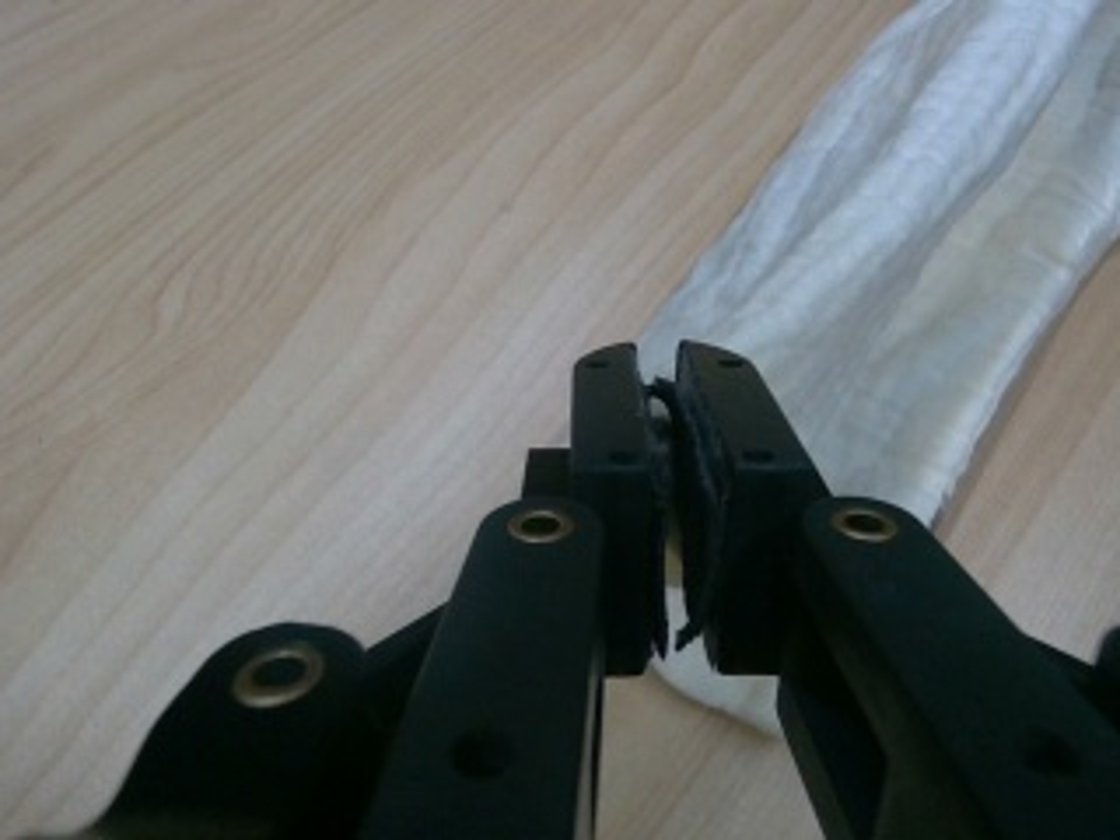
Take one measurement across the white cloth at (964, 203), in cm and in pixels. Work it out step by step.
Real size ~ 8.3 cm
Edge pixels: (821, 109), (1078, 279)
Size in the image = sqrt((1078 - 821)**2 + (279 - 109)**2) = 308 px
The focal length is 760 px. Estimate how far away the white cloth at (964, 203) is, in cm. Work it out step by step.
Depth = focal length * real size / size in the image = 760 * 8.3 / 308 = 20.5 cm
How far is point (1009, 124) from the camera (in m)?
0.216
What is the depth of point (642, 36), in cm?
24.4
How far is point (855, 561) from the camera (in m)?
0.069
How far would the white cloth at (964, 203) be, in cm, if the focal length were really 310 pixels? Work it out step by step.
Depth = focal length * real size / size in the image = 310 * 8.3 / 308 = 8.4 cm
